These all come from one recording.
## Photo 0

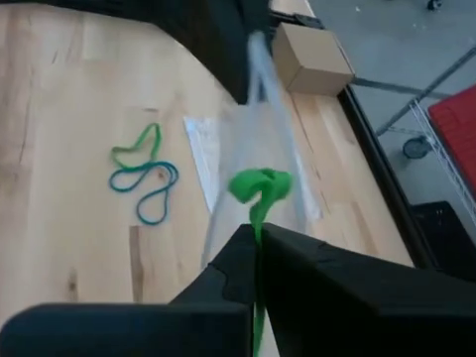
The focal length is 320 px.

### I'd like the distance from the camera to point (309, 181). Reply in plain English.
17in or so.

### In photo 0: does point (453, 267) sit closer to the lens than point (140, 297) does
no

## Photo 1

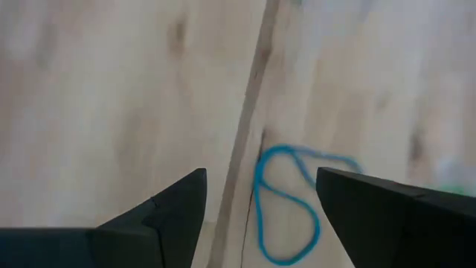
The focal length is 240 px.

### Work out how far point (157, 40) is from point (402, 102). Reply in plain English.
About 8in apart.

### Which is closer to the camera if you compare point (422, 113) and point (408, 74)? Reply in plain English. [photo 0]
Point (422, 113) is in front.

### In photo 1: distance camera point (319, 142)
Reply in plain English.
Approximately 7in.

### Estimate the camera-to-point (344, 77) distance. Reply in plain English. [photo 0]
Close to 21in.

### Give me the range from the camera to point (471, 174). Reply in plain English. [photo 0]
Somewhere near 46in.

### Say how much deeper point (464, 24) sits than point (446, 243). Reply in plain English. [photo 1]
by 7in

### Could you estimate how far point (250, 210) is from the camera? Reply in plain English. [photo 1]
6in from the camera.

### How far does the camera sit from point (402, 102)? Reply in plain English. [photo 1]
I'd say 8in.

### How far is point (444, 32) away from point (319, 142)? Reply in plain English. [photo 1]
Approximately 6in.

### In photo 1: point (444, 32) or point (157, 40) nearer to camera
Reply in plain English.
Should be point (157, 40).

